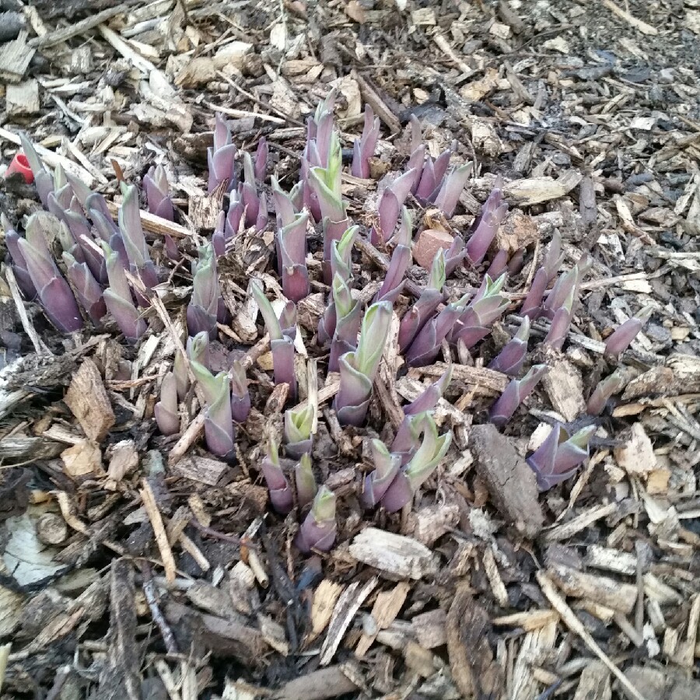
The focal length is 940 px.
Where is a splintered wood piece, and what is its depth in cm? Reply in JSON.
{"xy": [507, 479], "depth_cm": 54.8}
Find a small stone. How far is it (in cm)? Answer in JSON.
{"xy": [430, 246], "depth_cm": 63.9}
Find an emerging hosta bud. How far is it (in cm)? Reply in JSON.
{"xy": [330, 201], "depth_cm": 59.1}
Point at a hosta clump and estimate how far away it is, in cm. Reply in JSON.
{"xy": [347, 312], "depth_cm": 54.7}
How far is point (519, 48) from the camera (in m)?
0.85
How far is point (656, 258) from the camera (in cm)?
69.7
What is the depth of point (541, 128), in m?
0.77
